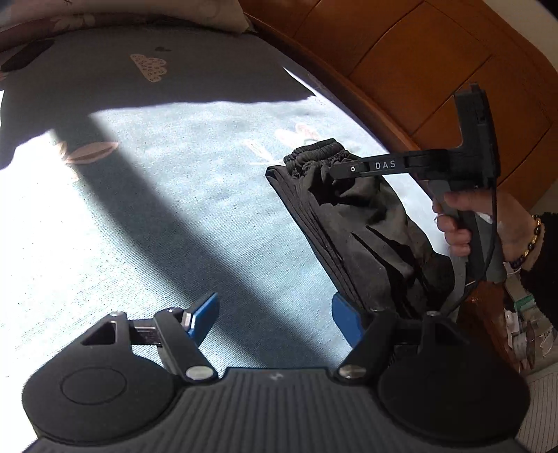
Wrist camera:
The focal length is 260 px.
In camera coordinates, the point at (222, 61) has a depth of 0.523 m.
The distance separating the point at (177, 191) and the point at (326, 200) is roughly 0.183 m.
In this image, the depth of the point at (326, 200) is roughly 0.327 m.
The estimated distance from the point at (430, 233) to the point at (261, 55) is 0.689 m.
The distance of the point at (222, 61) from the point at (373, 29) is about 0.454 m.
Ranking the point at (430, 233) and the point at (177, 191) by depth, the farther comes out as the point at (430, 233).
